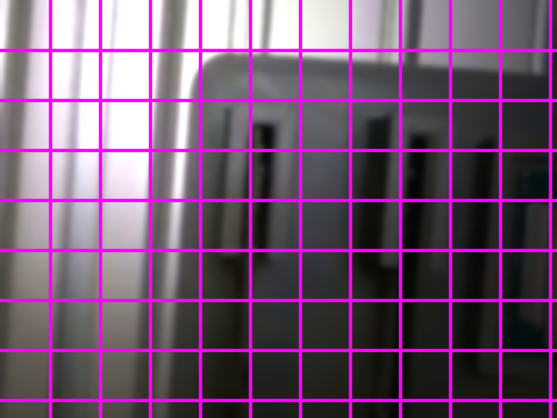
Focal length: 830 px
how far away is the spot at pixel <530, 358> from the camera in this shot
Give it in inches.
8.2 in

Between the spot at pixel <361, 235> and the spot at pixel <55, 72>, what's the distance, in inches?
3.6 in

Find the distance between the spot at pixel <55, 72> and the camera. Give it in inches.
8.5 in

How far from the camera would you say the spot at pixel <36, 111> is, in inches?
8.4 in

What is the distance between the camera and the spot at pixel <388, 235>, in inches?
7.6 in

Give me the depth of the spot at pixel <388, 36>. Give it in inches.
8.8 in

